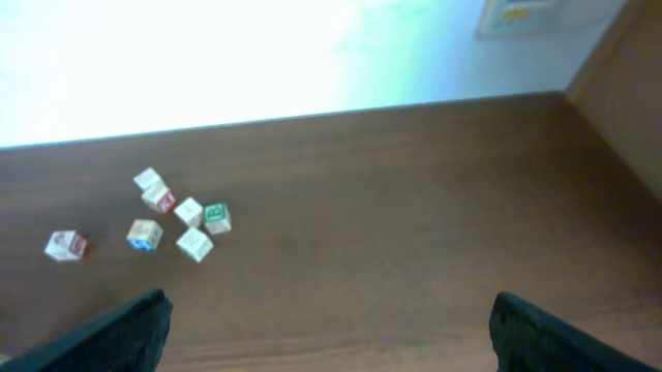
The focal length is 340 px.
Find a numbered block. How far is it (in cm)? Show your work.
Location: (67, 244)
Edges: (66, 230), (66, 260)
Span in the image = 260 − 230 = 30 px
Actual span ≈ 4.1 cm
Depth = focal length × actual span / span in the image = 340 × 4.1 / 30 = 46.5 cm
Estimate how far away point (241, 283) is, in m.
0.442
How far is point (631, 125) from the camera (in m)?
0.561
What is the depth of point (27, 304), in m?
0.429
